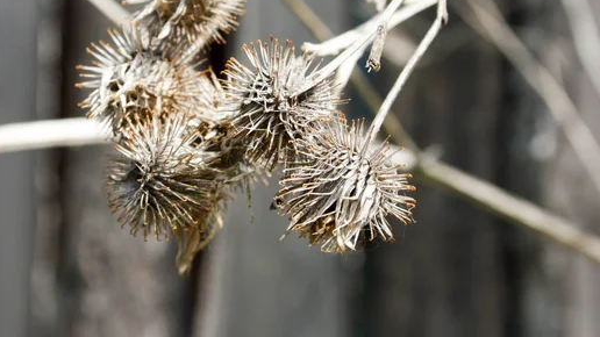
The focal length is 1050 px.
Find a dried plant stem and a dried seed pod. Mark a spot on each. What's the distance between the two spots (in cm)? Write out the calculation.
Dried plant stem: at (413, 58), depth ≈ 17.4 cm
Dried seed pod: at (343, 188), depth ≈ 18.0 cm
Difference in the image plane ≈ 2.5 cm
Depth difference = 18.0 − 17.4 = 0.6 cm
Total distance = √(difference in the image plane² + depth difference²) = √(2.5² + 0.6²) = 2.6 cm
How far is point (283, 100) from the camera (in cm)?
18.9
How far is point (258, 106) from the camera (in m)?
0.191
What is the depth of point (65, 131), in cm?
26.1
